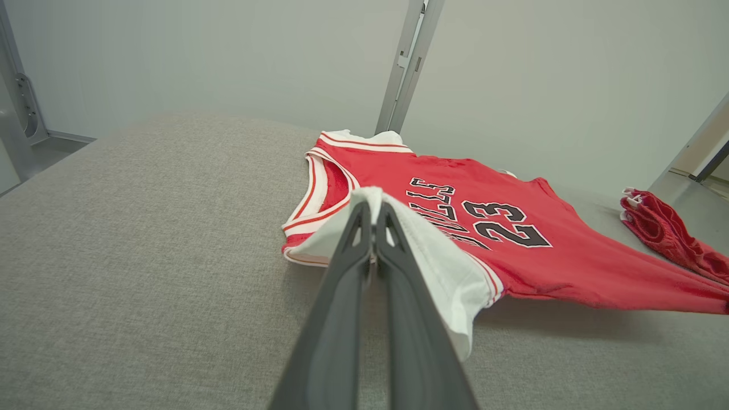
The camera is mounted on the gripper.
* **estimated depth of the point at (82,233) (centimeters):** 21.5
* **farther from viewpoint the point at (562,120) vs the point at (569,348):** point at (562,120)
* **the point at (410,128) distance to camera (centimeters):** 82.6
* **depth at the point at (507,377) (centimeters):** 21.0
* **camera range to the point at (282,270) (centimeters):** 23.1
